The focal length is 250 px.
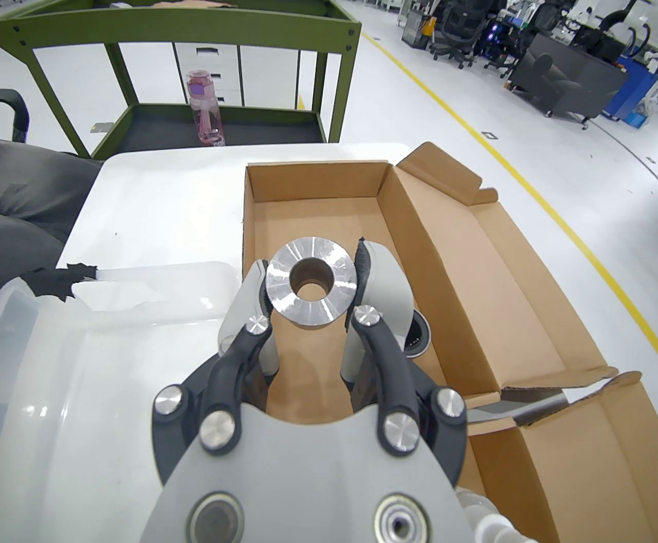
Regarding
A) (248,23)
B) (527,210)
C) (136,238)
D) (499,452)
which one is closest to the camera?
(499,452)

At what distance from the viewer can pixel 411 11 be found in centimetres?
339.9

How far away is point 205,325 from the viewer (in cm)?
28.1

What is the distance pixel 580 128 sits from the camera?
2.585 m

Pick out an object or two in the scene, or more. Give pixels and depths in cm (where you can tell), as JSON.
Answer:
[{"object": "pink bottle", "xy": [206, 111], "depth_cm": 66.0}, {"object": "silver metal ring", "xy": [329, 299]}]

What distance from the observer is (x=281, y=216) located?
14.96 inches

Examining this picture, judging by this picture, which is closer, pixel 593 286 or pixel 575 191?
pixel 593 286

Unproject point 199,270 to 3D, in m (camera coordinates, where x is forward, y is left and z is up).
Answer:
(0.213, 0.108, -0.007)

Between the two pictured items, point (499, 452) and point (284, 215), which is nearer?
point (499, 452)

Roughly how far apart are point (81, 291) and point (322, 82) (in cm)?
90.4

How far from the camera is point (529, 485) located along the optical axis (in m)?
0.174

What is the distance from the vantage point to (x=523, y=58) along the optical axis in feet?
8.775

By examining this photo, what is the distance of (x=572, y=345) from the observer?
325mm

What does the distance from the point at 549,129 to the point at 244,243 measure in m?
3.499

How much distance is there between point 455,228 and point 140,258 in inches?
17.58

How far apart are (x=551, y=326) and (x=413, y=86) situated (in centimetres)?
291.4

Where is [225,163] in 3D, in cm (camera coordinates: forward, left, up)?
(44.3, 17.9, 18.0)

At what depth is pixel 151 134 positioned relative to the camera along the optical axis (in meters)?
0.793
